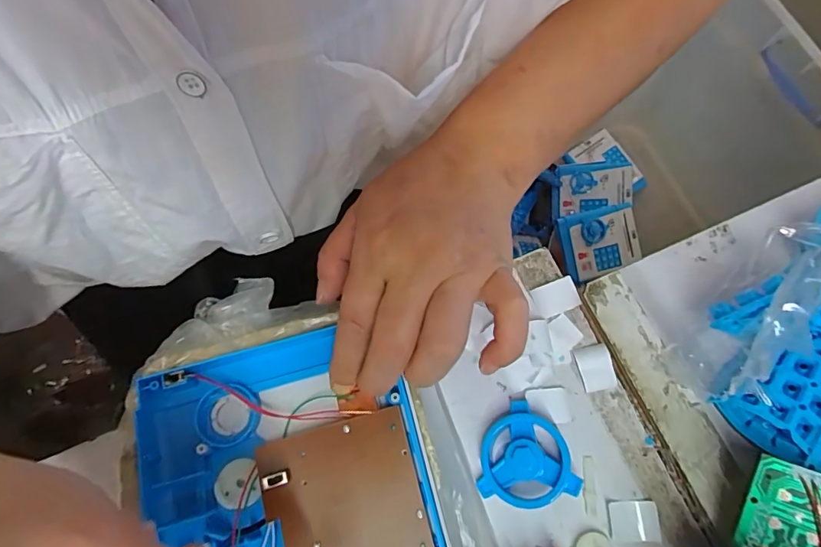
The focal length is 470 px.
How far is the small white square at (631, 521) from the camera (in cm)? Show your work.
Opposite edges: (608, 521), (659, 521)
Actual size ≈ 2.8 cm
Size in pixels = 659 − 608 = 51 px
Distance from the camera = focal length × actual size ÷ size in pixels = 470 × 2.8 ÷ 51 = 25.8 cm
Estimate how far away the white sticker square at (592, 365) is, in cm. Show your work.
Opposite edges: (588, 345), (601, 391)
Actual size ≈ 2.9 cm
Size in pixels = √((601 − 588)² + (391 − 345)²) = 48 px
Distance from the camera = focal length × actual size ÷ size in pixels = 470 × 2.9 ÷ 48 = 28.4 cm
